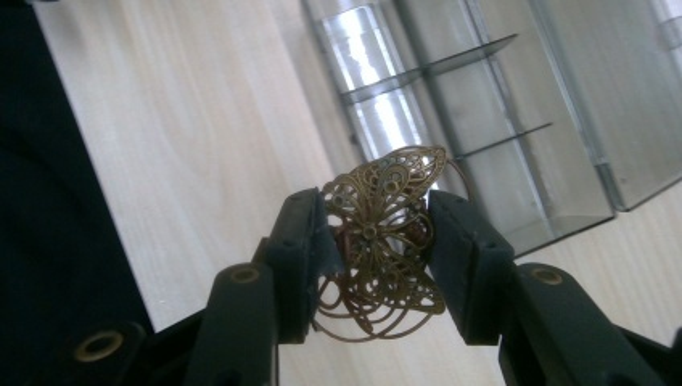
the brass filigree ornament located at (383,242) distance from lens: 0.10 m
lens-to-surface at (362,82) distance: 0.23 m
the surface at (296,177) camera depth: 0.23 m
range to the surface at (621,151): 0.24 m
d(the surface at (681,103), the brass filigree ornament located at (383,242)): 0.28 m
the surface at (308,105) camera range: 0.23 m
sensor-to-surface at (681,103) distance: 0.25 m
